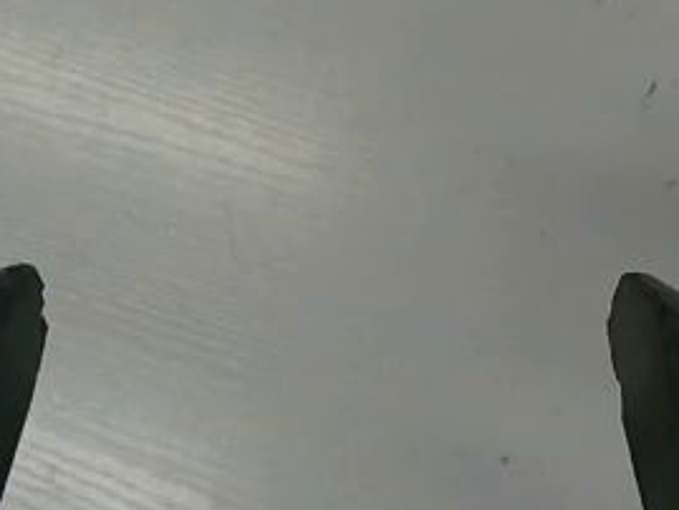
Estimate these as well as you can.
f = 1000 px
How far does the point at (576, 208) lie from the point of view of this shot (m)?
It's 0.311 metres away.
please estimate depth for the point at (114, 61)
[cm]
Roughly 34.0 centimetres.
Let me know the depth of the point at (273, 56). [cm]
33.0 centimetres.
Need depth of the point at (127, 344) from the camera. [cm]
33.3 centimetres.
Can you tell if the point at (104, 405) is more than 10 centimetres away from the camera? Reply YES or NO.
YES
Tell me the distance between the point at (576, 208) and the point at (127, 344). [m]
Roughly 0.153 metres in a straight line.
